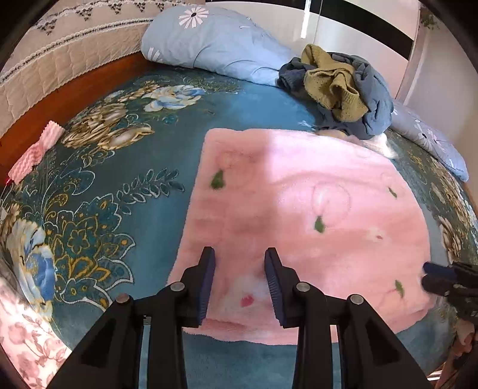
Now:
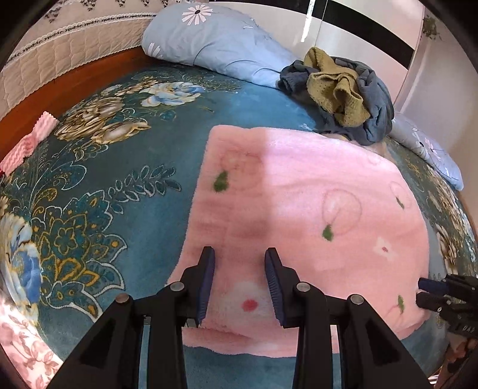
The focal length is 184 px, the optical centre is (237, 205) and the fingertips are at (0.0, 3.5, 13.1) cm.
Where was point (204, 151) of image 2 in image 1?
[201, 153]
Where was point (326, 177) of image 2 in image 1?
[316, 172]
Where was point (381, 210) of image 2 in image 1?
[372, 200]
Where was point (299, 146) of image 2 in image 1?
[289, 144]
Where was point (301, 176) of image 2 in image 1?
[292, 172]
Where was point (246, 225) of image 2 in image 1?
[242, 221]
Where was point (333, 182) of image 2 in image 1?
[322, 176]
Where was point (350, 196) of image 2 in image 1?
[338, 188]
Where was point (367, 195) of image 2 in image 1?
[356, 186]
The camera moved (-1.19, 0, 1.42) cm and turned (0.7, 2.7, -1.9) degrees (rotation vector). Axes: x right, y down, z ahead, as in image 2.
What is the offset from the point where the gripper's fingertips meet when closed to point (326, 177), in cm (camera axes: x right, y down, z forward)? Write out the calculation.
Same point in image 1: (316, 172)
Lens distortion: too large to triangulate
Depth ≈ 14.3 cm
Right of the camera ≈ 7.6 cm
Down from the camera ≈ -2.4 cm
Offset = (right, down, depth) − fingertips = (7.6, -2.4, 14.3) − (0.0, 3.5, 13.1) = (7.6, -5.9, 1.2) cm
Between the fingers? no
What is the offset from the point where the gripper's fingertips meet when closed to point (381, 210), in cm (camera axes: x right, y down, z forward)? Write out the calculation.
Same point in image 1: (372, 200)
Lens distortion: too large to triangulate
Depth ≈ 13.9 cm
Right of the camera ≈ 14.0 cm
Down from the camera ≈ 0.5 cm
Offset = (right, down, depth) − fingertips = (14.0, 0.5, 13.9) − (0.0, 3.5, 13.1) = (14.0, -3.0, 0.8) cm
Between the fingers? no
